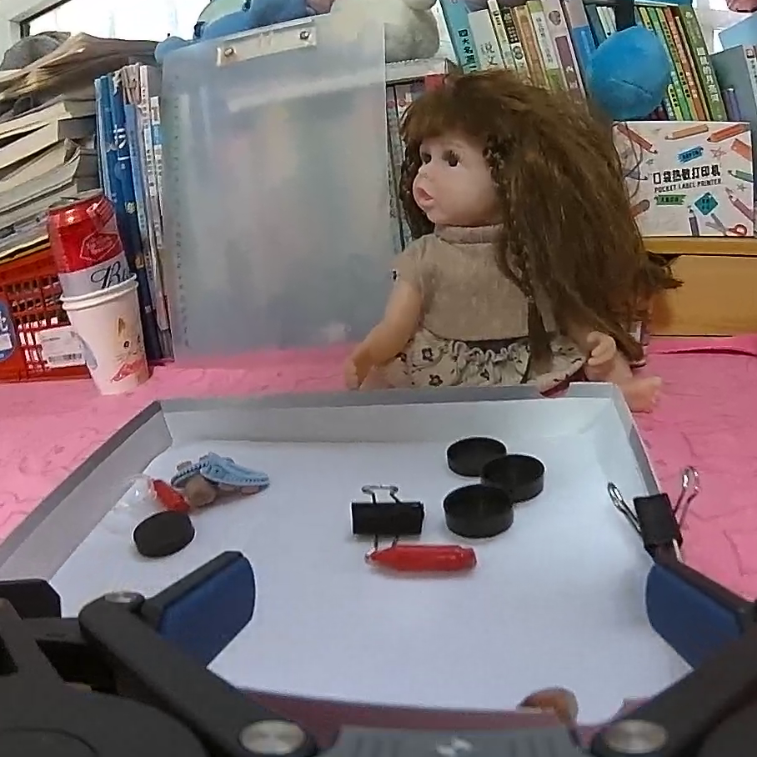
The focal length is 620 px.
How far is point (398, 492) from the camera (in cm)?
32.9
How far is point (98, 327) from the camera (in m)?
0.484
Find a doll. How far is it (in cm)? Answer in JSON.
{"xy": [530, 276], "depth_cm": 39.8}
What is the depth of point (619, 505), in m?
0.295
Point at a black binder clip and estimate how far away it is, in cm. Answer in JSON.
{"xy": [391, 517], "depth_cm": 29.0}
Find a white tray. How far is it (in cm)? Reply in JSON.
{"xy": [548, 607], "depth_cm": 24.1}
